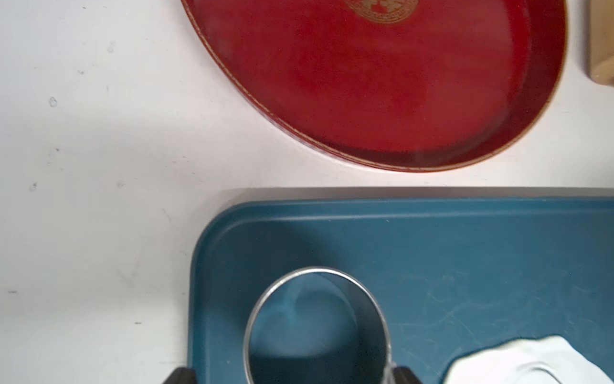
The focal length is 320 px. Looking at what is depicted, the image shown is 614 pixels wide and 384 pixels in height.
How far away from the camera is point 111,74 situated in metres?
0.195

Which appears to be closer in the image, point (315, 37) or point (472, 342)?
point (472, 342)

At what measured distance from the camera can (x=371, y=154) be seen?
0.219 metres

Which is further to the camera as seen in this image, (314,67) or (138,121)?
(314,67)

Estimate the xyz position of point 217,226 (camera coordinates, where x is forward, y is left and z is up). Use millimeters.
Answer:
(182, 52, -19)

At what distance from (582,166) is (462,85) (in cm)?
11.9

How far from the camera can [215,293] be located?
0.583ft

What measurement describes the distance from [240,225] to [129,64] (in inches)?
4.65

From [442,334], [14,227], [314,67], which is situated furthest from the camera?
[314,67]

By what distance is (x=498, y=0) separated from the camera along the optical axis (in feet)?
0.923

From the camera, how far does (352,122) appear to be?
22.2 centimetres

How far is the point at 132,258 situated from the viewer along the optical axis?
0.176 meters

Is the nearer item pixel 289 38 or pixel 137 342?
pixel 137 342

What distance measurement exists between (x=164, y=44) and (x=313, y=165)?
12.1 cm

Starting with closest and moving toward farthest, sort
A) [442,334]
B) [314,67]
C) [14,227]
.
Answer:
[14,227]
[442,334]
[314,67]

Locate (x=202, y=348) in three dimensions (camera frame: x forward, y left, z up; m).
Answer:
(0.170, 0.056, -0.079)

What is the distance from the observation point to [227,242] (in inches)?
7.29

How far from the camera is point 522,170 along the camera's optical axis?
253 millimetres

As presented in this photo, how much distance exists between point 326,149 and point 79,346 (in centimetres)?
16.5

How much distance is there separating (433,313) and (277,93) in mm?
167

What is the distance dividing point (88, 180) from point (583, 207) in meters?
0.341

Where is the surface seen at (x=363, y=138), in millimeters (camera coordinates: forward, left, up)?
(221, -38, 34)

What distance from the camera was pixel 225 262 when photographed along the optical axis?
0.599 feet
